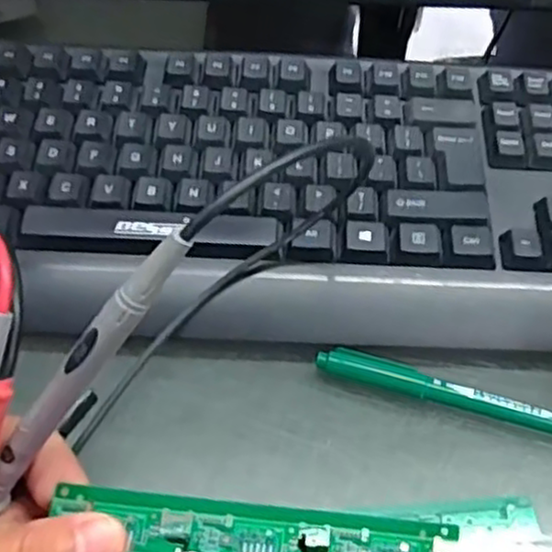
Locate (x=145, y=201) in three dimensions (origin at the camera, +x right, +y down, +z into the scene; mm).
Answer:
(-59, -34, 332)

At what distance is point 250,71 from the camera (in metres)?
0.373

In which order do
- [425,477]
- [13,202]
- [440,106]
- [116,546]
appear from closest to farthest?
[116,546] < [425,477] < [13,202] < [440,106]

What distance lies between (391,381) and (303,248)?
0.069 meters

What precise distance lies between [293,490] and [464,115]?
0.200m

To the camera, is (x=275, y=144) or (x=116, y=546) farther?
(x=275, y=144)

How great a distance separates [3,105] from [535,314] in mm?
271

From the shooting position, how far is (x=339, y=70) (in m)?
0.373

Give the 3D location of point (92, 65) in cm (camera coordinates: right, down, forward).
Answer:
(-9.3, -10.7, 37.2)

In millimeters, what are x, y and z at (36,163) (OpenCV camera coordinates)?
(-111, -52, 343)

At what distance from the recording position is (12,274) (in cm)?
21.2

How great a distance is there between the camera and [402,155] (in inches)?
13.65

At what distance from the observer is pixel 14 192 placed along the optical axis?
33.4 cm

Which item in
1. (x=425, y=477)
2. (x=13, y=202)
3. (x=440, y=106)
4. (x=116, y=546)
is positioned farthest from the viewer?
(x=440, y=106)

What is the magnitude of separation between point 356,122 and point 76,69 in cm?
14.5

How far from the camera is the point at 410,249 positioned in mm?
323

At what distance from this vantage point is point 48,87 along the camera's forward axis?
366 millimetres

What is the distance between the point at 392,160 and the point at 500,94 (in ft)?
0.241

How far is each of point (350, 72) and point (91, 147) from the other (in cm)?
13.6

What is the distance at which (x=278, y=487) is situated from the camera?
11.44 inches

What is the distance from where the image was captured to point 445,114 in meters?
0.361

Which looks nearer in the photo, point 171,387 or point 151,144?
point 171,387
